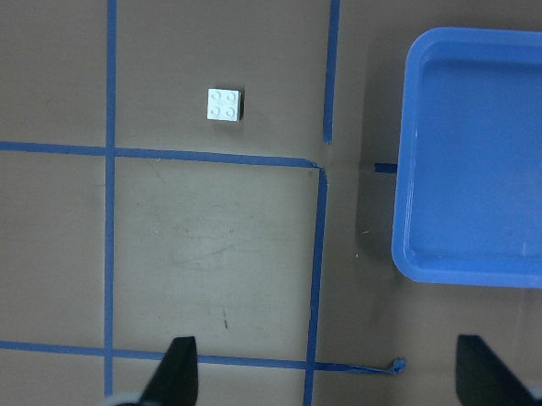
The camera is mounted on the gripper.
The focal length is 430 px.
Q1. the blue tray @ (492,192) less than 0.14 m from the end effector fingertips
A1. No

